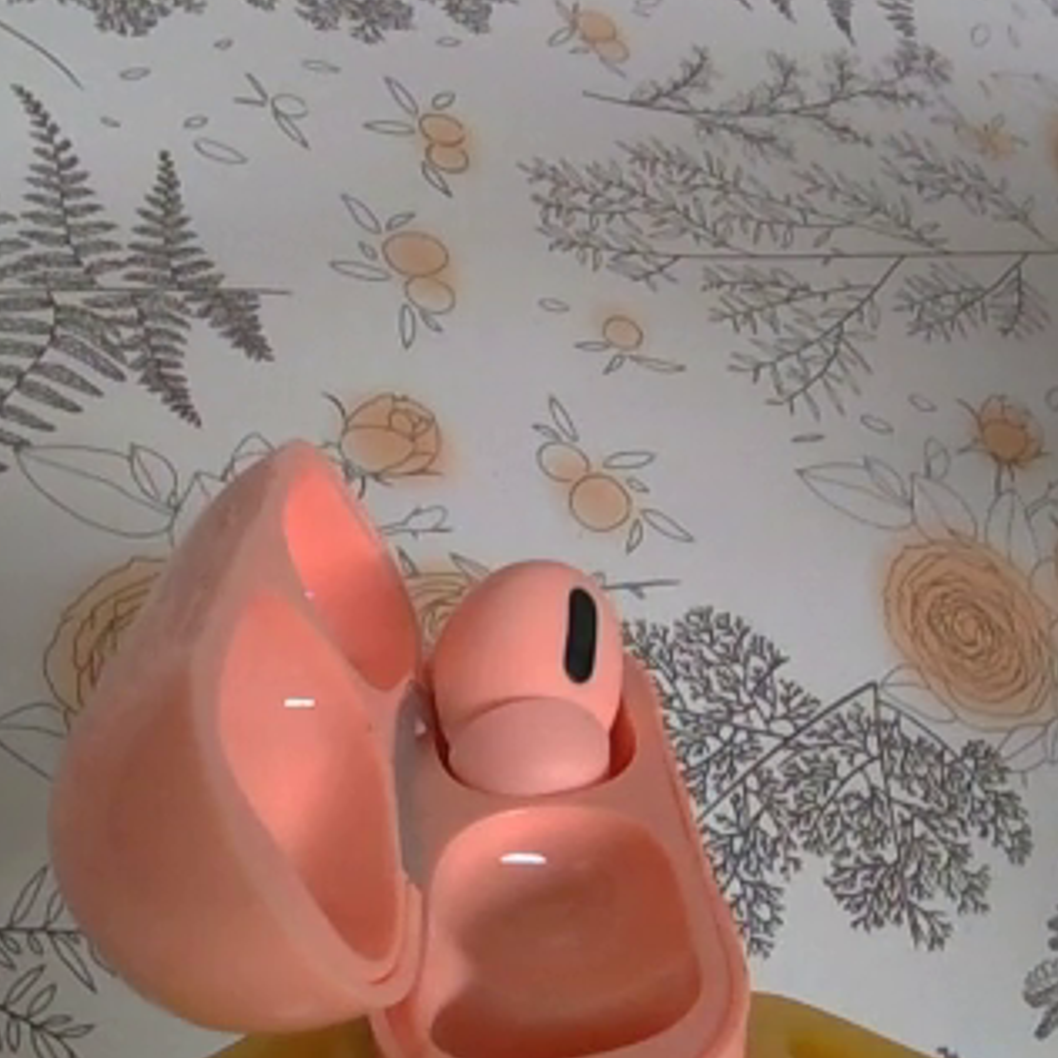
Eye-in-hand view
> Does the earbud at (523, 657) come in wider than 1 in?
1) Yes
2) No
2
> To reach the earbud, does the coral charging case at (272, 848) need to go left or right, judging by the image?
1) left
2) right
2
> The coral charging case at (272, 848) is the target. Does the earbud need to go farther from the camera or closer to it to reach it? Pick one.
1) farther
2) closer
2
